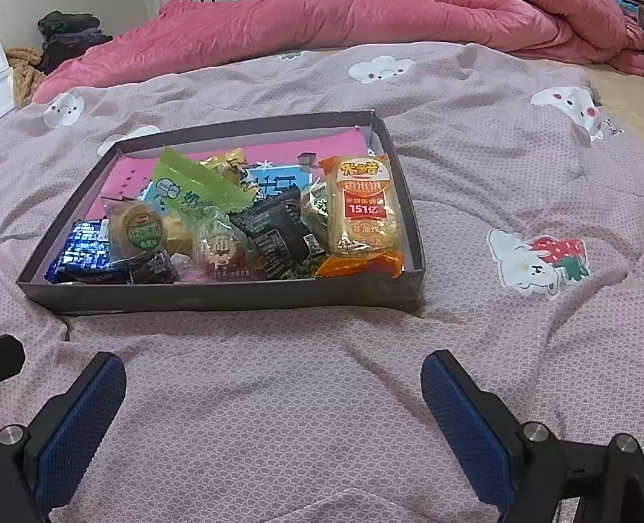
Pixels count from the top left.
Query: The surface at <16, 321> and the surface at <577, 384>: which of them is farther from the lens?
Result: The surface at <16, 321>
Query: I want to know how far the surface at <569, 432> is from the camera. I need it in cm.
Result: 15.4 centimeters
Query: What's the range from the camera to the surface at <558, 362>? I need it in cm.
Result: 18.3 centimeters
Query: Of the two, the surface at <393, 192> and the surface at <145, 497>, which one is farther back?
Result: The surface at <393, 192>
Query: The surface at <569, 432> from the surface at <145, 497>, distance? I need it in cm.
Result: 22.5 centimeters
Query: Estimate the true distance between the surface at <577, 384> and the surface at <117, 5>. I need it in cm.
Result: 342.3 centimeters
Query: i need the depth for the surface at <117, 5>
I need it in cm.
Result: 215.3 centimeters
